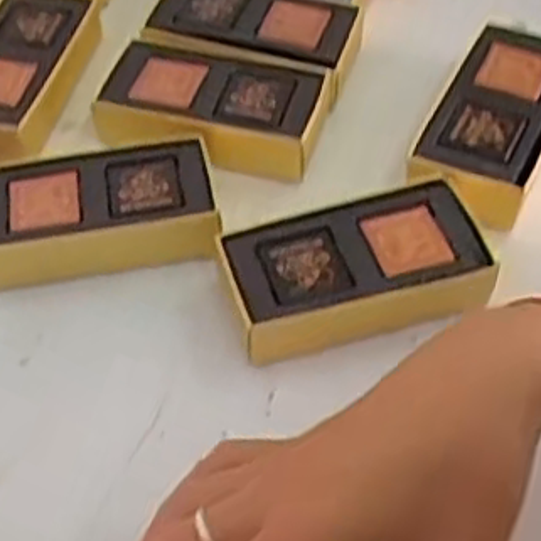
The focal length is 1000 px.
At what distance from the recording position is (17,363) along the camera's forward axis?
0.448m

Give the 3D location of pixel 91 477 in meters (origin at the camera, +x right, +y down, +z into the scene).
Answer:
(-0.075, 0.087, 0.418)

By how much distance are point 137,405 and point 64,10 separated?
252mm

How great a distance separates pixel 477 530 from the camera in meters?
0.305

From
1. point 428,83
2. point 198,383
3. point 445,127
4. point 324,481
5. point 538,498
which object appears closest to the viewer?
point 324,481

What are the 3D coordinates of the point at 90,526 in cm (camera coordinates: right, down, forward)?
(-7.3, 10.4, 40.5)

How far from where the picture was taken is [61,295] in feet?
1.542

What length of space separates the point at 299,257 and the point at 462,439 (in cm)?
15.3

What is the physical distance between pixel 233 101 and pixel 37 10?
0.467ft

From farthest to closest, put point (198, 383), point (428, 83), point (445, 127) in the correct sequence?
point (428, 83) → point (445, 127) → point (198, 383)

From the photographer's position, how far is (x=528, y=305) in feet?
1.112

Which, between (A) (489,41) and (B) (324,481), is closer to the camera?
(B) (324,481)

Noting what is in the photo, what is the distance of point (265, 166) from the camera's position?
1.676ft

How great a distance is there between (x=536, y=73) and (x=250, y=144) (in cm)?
15.3

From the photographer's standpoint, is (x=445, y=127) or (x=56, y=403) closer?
(x=56, y=403)

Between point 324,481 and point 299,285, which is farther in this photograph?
point 299,285

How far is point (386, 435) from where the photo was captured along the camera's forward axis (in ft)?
1.035

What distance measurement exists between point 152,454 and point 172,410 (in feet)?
0.071

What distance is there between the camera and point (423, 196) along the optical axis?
470 mm

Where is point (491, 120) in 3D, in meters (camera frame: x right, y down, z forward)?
(0.109, -0.074, 0.499)

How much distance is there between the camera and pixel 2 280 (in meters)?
0.462

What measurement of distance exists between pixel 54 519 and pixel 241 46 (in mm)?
265

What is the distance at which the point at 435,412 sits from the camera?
12.44 inches
